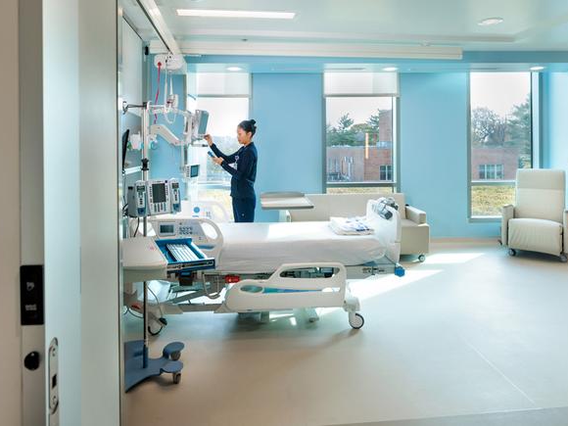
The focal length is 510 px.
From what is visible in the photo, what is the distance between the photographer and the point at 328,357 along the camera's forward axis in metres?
3.41

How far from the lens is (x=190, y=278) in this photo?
3574 millimetres

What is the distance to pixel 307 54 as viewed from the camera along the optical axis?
5.84 meters

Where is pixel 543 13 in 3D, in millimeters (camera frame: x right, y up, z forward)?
(2430, 1876, 4881)

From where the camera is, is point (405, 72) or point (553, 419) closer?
point (553, 419)

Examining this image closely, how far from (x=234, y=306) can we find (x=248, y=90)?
13.5 feet

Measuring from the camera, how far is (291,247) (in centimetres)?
382

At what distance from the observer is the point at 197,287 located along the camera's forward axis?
3.90 m

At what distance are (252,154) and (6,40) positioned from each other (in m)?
4.33

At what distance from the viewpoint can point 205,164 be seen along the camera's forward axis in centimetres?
705

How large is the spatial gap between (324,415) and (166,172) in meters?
4.36

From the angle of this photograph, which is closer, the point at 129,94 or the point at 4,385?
the point at 4,385

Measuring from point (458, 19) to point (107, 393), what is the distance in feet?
15.5

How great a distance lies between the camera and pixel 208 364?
3.30m

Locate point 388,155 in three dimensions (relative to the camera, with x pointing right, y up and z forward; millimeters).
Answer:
(1520, 843, 7524)

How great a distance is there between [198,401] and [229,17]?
11.8 feet

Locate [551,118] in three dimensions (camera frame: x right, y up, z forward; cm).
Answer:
(381, 134, 741)

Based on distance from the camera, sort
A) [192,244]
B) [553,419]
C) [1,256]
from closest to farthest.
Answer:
[1,256] < [553,419] < [192,244]

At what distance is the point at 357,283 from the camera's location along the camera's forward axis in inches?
215

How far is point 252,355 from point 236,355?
0.11m

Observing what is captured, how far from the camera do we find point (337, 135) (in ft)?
24.1

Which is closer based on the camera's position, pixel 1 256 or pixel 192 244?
pixel 1 256

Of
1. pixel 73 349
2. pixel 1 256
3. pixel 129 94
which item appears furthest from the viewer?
pixel 129 94
